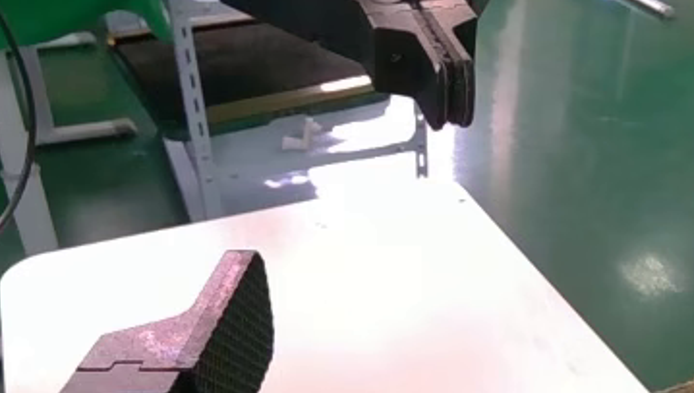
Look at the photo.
Operator: Compute the depth of the spot at x=577, y=262 in camera coordinates. Round it.
Robot: 7 feet
Operator: Who's farther from the camera here, the spot at x=74, y=150 or the spot at x=399, y=235?
Robot: the spot at x=74, y=150
Operator: Let me know the depth of the spot at x=304, y=165. Round it.
Robot: 7 feet
Operator: Could you tell me how far apart the spot at x=74, y=150 and the spot at x=538, y=169 really are? Round it.
Robot: 4 feet
Operator: How far into the scene is the spot at x=528, y=115, counting from the camera? Round it.
Robot: 9 feet
Operator: Is the spot at x=528, y=151 nearer than 4 feet to the camera or not?
Robot: no
Operator: Can you tell how far the spot at x=538, y=169 is from the camera? Round it.
Robot: 8 feet
